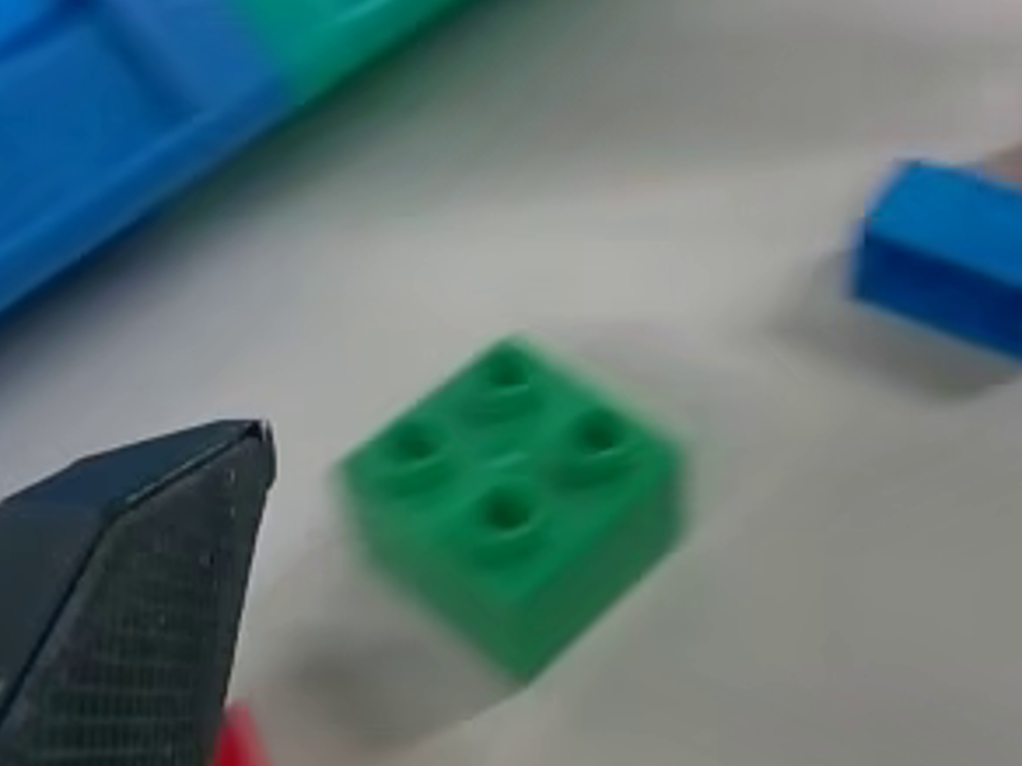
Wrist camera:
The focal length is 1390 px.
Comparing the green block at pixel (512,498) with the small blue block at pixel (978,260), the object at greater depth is the small blue block.
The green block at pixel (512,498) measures thirty-four millimetres across.
